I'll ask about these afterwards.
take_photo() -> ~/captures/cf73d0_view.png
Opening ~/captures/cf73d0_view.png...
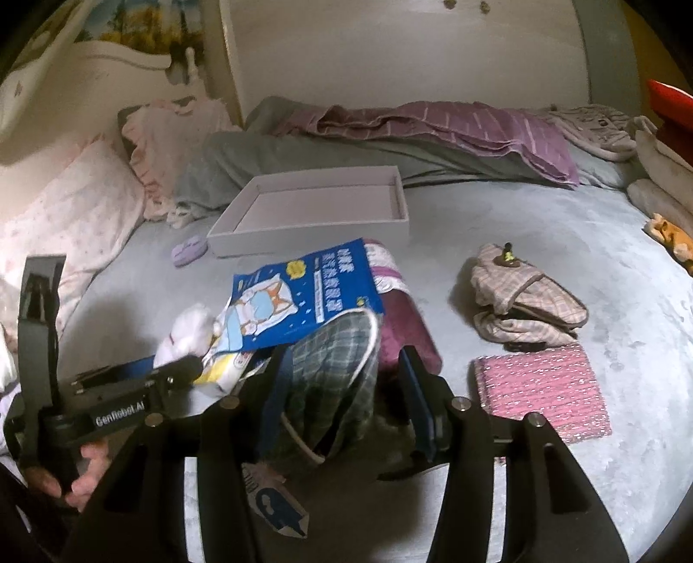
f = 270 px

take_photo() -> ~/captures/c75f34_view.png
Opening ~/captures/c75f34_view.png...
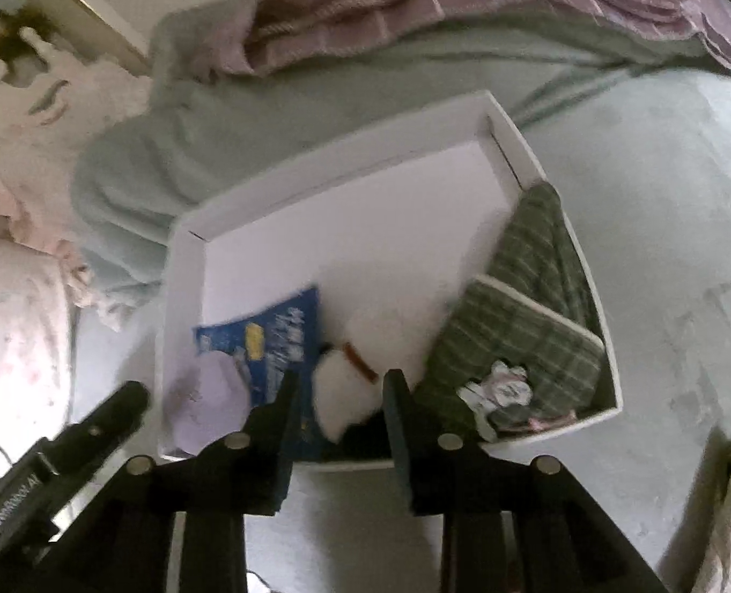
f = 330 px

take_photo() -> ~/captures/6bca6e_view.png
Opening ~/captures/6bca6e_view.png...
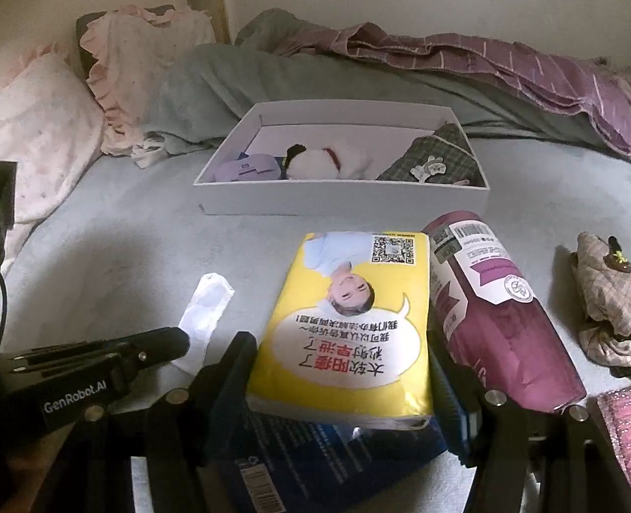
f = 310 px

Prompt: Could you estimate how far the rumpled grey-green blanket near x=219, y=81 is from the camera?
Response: 389 mm

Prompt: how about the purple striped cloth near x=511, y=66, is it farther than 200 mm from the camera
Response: yes

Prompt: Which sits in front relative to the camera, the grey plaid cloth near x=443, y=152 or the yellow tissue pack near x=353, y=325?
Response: the yellow tissue pack

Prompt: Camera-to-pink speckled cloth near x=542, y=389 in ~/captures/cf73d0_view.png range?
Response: 125 mm

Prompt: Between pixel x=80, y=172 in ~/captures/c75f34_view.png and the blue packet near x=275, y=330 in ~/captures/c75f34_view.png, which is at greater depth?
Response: pixel x=80, y=172 in ~/captures/c75f34_view.png

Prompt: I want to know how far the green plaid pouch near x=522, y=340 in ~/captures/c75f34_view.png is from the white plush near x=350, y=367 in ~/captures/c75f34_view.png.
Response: 77 mm

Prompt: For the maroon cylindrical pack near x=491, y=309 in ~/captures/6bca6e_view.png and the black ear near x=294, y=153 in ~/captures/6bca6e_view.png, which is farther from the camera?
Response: the black ear

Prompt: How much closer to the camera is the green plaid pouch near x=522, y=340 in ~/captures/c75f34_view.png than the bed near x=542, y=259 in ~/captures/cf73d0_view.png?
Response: 134 mm

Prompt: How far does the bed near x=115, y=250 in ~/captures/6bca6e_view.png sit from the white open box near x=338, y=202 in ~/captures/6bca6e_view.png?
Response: 236 mm

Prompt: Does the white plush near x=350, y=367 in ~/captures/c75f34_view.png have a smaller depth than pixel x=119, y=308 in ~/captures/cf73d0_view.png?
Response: yes

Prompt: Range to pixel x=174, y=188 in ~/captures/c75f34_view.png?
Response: 239 mm

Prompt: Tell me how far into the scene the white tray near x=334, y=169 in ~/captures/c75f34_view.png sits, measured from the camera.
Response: 226 mm

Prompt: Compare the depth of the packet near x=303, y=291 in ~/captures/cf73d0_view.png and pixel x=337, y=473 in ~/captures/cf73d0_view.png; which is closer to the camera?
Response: pixel x=337, y=473 in ~/captures/cf73d0_view.png

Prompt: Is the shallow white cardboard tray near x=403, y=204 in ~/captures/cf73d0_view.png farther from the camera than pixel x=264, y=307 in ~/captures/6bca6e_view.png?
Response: yes

